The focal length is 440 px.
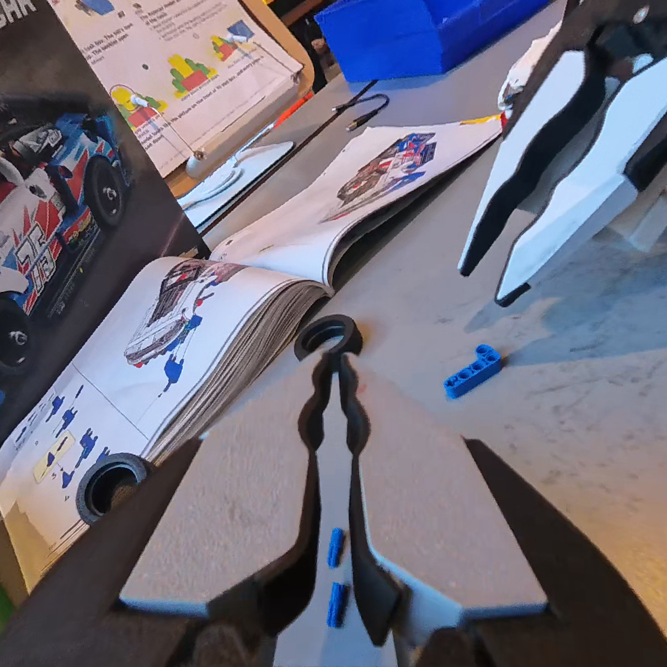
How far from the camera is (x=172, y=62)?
575 mm

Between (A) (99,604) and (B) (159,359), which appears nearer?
(A) (99,604)

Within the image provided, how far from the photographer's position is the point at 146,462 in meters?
0.244

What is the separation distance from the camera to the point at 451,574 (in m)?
0.063

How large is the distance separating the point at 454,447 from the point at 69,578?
0.236 ft

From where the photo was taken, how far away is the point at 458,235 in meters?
0.329

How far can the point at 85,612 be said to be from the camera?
0.058 metres

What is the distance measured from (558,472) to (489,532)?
119mm

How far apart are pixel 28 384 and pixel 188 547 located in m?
0.407

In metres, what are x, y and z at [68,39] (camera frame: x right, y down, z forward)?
(-0.206, -0.222, 0.388)

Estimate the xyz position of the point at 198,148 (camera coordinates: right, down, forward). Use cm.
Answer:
(-15.1, -19.9, 54.1)

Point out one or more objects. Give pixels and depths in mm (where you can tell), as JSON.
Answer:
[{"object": "blue bin", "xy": [438, 5]}, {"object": "blue l-shaped beam", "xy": [471, 372], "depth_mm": 218}, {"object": "black rubber tyre", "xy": [326, 334], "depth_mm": 299}, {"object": "thick open instruction booklet", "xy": [244, 304], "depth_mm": 308}]

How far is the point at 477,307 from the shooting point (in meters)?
0.263

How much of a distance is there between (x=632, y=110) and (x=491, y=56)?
19.45 inches

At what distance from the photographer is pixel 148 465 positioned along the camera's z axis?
0.243 m

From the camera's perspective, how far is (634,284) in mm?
225
